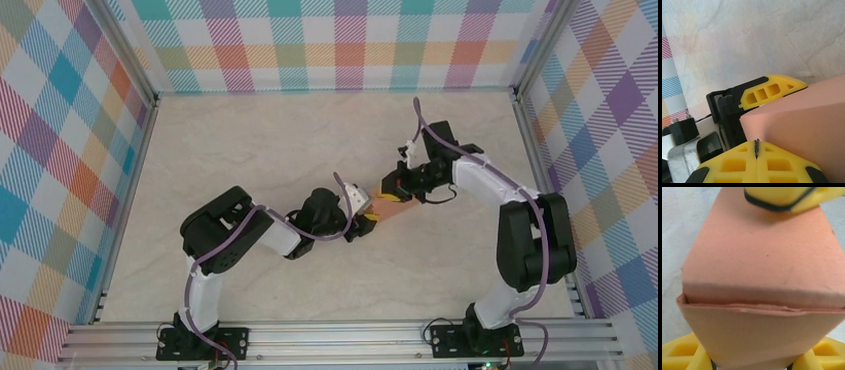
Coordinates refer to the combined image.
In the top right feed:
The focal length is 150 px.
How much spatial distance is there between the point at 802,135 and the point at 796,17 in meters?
0.140

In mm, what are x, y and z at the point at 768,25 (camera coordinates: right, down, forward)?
(19, -85, 199)

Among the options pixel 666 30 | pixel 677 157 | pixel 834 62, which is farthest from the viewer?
pixel 666 30

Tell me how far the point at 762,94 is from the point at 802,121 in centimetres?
8.1

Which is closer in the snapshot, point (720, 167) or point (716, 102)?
point (720, 167)

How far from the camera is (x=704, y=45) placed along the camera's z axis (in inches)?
14.35

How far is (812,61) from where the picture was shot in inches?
6.61

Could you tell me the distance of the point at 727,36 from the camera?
0.280 metres

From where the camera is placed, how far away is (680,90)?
0.734m

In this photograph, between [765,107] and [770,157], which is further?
[765,107]

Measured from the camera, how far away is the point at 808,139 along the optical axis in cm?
7.0

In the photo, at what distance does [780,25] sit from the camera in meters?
0.185

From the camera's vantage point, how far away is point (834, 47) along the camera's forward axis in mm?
146

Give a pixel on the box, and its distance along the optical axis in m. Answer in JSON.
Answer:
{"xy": [818, 123], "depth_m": 0.065}

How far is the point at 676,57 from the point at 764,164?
63.6cm

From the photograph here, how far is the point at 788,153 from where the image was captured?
7.2cm

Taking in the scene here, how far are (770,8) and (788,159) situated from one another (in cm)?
17.9

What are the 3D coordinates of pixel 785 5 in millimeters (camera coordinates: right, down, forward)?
(36, -97, 171)
